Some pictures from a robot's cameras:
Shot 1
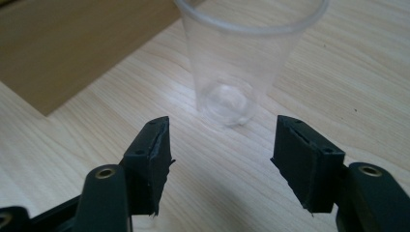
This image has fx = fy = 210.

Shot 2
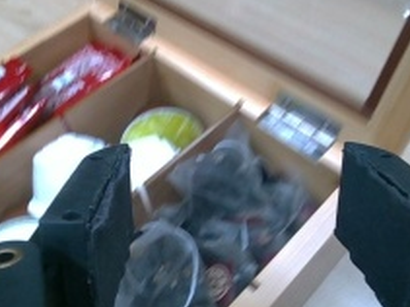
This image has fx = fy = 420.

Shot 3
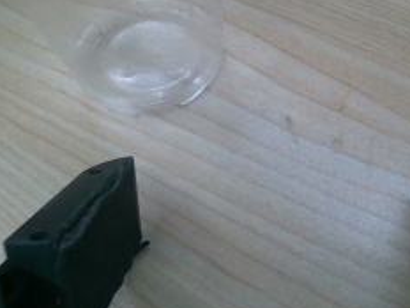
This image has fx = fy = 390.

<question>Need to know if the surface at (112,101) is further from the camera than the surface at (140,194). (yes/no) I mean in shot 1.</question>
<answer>Yes</answer>
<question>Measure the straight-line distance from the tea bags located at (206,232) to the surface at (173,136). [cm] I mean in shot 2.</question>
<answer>6.5 centimetres</answer>
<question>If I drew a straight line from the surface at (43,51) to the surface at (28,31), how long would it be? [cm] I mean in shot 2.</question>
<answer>Estimated: 14.9 centimetres.</answer>
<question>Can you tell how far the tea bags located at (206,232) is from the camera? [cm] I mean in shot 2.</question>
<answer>That's 20.1 centimetres.</answer>
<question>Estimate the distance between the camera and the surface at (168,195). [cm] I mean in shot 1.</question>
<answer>Approximately 13.5 centimetres.</answer>
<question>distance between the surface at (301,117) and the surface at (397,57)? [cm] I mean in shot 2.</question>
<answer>My estimate is 5.4 centimetres.</answer>
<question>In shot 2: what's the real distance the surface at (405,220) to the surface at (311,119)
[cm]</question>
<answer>Just about 14.0 centimetres.</answer>
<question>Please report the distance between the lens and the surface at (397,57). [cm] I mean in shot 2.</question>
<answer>It's 17.7 centimetres away.</answer>
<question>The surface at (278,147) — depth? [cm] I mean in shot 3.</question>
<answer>The depth is 11.3 centimetres.</answer>
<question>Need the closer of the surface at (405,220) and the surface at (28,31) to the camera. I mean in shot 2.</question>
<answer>Should be the surface at (405,220).</answer>
